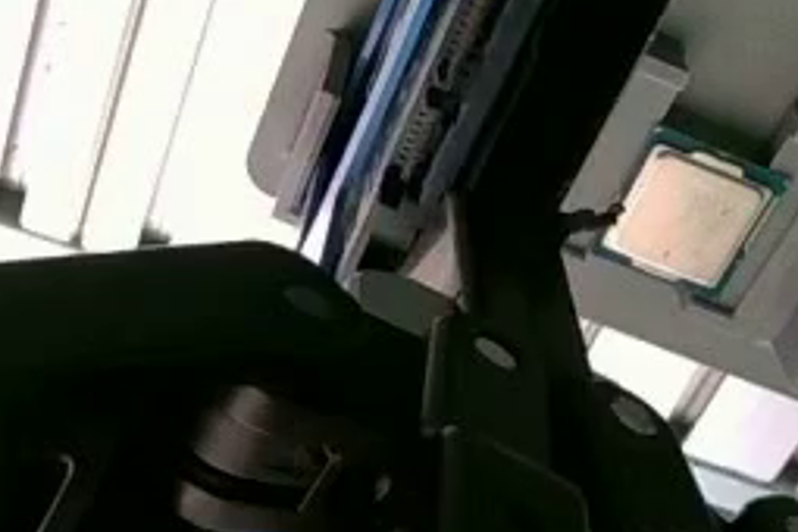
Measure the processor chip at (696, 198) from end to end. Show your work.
Physical size ≈ 3.2 cm
Endpoints: (658, 273), (719, 157)
Size in pixels = √((719 − 658)² + (273 − 157)²) = 131 px
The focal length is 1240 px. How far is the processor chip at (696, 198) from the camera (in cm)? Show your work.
Depth = focal length × physical size / size in pixels = 1240 × 3.2 / 131 = 30.3 cm
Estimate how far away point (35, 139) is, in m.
0.322
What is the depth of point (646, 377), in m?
0.351
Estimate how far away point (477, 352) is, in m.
0.117
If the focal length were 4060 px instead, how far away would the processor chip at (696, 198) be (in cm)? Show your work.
Depth = focal length × physical size / size in pixels = 4060 × 3.2 / 131 = 99.2 cm
